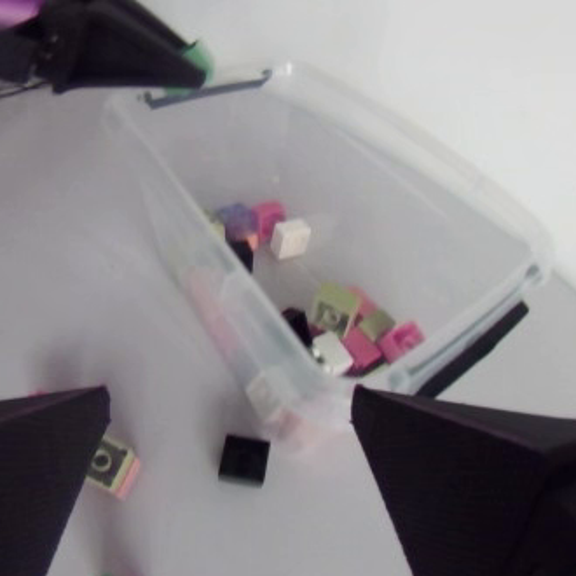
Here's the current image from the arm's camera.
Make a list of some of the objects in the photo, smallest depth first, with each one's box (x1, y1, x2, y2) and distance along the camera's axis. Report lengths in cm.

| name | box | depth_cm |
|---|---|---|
| green toy block | [166, 40, 215, 96] | 19.6 |
| black toy block | [218, 435, 271, 487] | 25.9 |
| clear plastic bin | [105, 63, 550, 445] | 28.8 |
| pink toy block | [377, 321, 424, 363] | 29.6 |
| green toy block | [309, 283, 361, 337] | 29.6 |
| pink toy block | [342, 328, 382, 374] | 30.0 |
| white toy block | [312, 332, 353, 375] | 30.1 |
| green toy block | [358, 309, 396, 342] | 31.5 |
| black toy block | [283, 307, 312, 347] | 32.1 |
| purple toy block | [216, 204, 260, 241] | 37.9 |
| white toy block | [271, 218, 311, 260] | 38.4 |
| pink toy block | [251, 201, 286, 243] | 40.2 |

